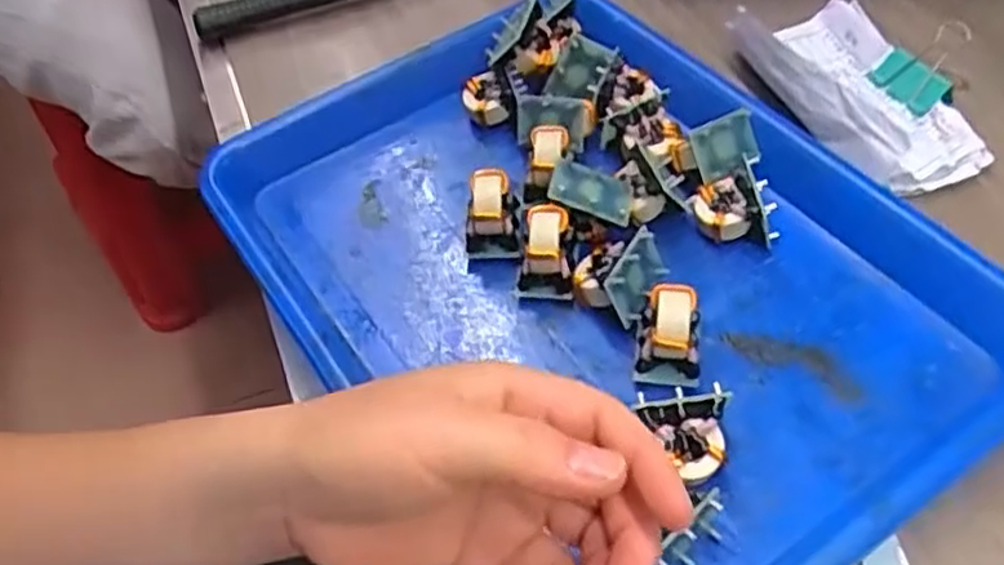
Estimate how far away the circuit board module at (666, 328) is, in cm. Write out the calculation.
Edge pixels: (674, 283), (664, 385)
True span: about 4.3 cm
Span in the image = sqrt((674 - 664)^2 + (385 - 283)^2) = 102 px
Focal length: about 830 px
Distance from the camera = focal length * true span / span in the image = 830 * 4.3 / 102 = 35.0 cm
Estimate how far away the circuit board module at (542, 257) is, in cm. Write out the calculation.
Edge pixels: (545, 202), (544, 299)
True span: about 4.4 cm
Span in the image = sqrt((545 - 544)^2 + (299 - 202)^2) = 97 px
Distance from the camera = focal length * true span / span in the image = 830 * 4.4 / 97 = 37.6 cm
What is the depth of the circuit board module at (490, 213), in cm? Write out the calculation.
Edge pixels: (491, 167), (494, 259)
True span: about 4.3 cm
Span in the image = sqrt((494 - 491)^2 + (259 - 167)^2) = 92 px
Distance from the camera = focal length * true span / span in the image = 830 * 4.3 / 92 = 38.8 cm
